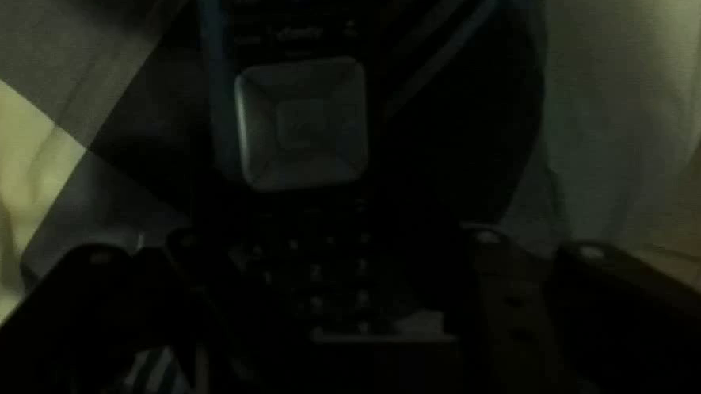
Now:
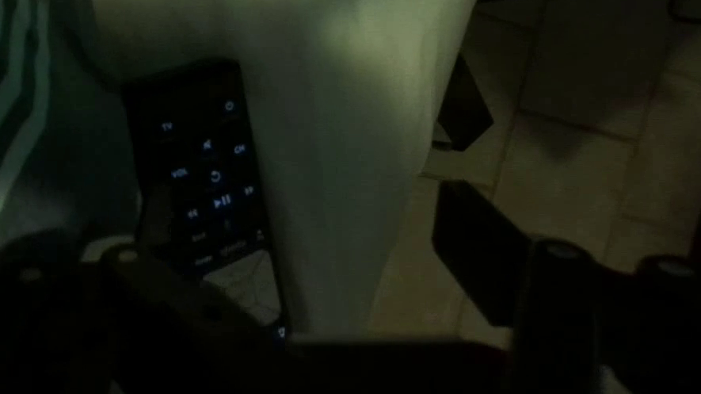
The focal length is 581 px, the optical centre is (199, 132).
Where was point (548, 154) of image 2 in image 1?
out of view
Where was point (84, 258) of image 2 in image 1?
on the gripper
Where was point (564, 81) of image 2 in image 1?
out of view
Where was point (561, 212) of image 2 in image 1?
out of view
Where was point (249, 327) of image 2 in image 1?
on the gripper
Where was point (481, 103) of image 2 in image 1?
out of view
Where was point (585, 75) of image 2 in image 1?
out of view
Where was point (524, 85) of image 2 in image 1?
out of view
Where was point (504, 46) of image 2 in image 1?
out of view
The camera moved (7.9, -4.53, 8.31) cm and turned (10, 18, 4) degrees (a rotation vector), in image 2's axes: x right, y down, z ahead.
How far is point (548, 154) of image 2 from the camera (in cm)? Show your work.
In image 1: out of view, so can't triangulate
Estimated depth ≈ 109.3 cm
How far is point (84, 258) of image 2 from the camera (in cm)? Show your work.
In image 1: it moves with the camera, so can't triangulate
Estimated depth ≈ 13.8 cm
